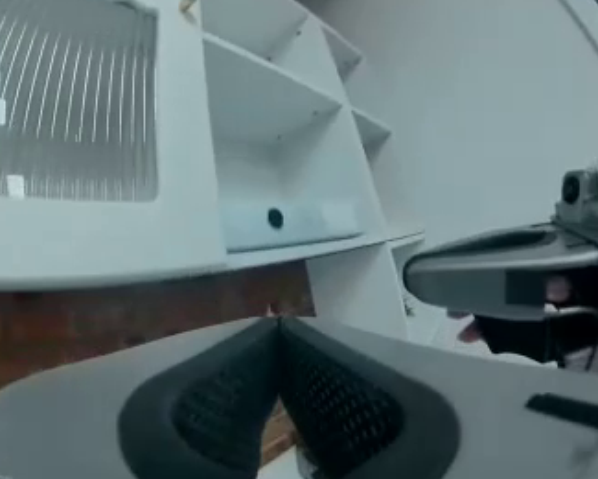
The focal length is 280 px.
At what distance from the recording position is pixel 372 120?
0.736 meters

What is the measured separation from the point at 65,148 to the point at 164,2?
24.7cm

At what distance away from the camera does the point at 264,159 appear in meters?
0.731

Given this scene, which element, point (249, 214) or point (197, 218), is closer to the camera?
point (197, 218)

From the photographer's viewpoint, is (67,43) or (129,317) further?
(129,317)

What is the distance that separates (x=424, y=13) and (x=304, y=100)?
0.880m

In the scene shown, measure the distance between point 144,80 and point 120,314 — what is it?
0.441 metres

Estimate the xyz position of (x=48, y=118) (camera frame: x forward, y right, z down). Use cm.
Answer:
(17.2, -21.9, -9.5)

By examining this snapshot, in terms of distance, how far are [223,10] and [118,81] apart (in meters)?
0.538

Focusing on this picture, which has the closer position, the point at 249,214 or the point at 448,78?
the point at 249,214

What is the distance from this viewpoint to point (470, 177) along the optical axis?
2.973 feet

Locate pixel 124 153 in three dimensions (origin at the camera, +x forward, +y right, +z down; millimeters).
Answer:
(221, -164, -75)

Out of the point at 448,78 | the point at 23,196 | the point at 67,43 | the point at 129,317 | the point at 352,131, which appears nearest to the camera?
the point at 23,196

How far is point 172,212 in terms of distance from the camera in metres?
0.244

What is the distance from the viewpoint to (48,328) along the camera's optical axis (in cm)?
37.8

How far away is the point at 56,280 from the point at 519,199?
1.149m

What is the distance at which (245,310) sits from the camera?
0.712 meters

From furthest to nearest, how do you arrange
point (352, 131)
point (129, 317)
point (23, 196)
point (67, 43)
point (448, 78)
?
1. point (448, 78)
2. point (352, 131)
3. point (129, 317)
4. point (67, 43)
5. point (23, 196)

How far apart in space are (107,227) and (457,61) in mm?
1213

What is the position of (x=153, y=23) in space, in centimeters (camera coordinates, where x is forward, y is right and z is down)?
(24.5, -17.8, -25.9)

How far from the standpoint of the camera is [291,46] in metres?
0.701

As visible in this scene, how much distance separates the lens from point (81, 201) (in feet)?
0.605

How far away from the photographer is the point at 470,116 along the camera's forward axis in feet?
2.846
